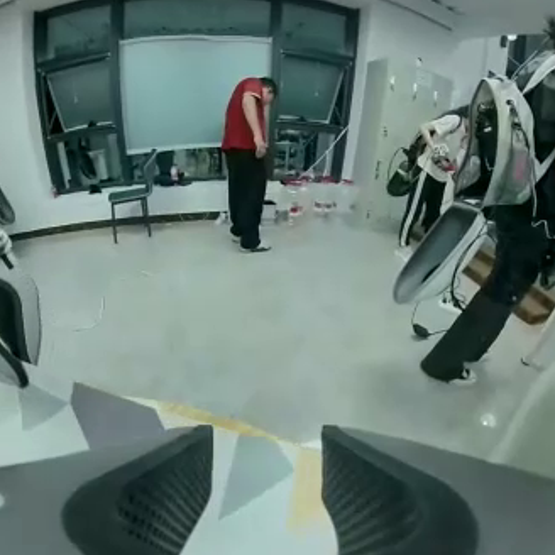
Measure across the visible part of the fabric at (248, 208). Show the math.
Real size ≈ 75.1 cm
Edge pixels: (245, 148), (251, 248)
Size in pixels = √((251 - 245)² + (248 - 148)²) = 100 px
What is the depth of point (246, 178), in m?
1.718
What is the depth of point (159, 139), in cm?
243.1
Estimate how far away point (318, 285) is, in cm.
172.6
